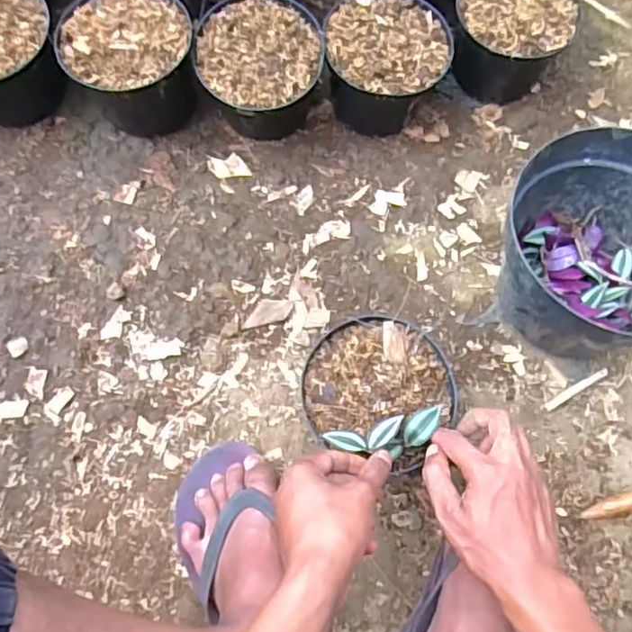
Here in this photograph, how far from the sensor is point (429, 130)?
77.4 cm

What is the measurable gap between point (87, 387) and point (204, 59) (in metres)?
0.383

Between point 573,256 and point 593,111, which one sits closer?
point 573,256

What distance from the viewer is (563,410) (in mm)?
663

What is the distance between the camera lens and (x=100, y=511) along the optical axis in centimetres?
62.1

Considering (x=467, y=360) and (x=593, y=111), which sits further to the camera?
(x=593, y=111)

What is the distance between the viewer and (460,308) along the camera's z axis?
2.283 ft

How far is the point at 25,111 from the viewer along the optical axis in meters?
0.732

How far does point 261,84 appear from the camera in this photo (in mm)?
666

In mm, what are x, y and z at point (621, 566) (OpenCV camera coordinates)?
(314, 258, 611)

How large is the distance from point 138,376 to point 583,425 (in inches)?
19.38

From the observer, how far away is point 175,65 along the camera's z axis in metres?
0.659

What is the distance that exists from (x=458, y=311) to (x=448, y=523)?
0.282 m

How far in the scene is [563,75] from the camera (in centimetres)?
79.8

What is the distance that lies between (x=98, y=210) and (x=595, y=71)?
672mm

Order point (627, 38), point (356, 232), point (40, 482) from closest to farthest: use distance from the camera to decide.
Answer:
1. point (40, 482)
2. point (356, 232)
3. point (627, 38)

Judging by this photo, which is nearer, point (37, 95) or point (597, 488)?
point (597, 488)

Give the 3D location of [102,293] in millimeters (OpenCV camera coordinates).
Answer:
(-244, -26, 692)

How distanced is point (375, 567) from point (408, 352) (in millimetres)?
224

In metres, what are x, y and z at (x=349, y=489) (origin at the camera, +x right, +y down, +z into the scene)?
(0.026, 0.131, 0.455)

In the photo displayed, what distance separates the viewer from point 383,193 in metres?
0.740

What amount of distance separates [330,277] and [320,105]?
0.754 feet

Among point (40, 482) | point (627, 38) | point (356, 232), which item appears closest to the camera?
point (40, 482)
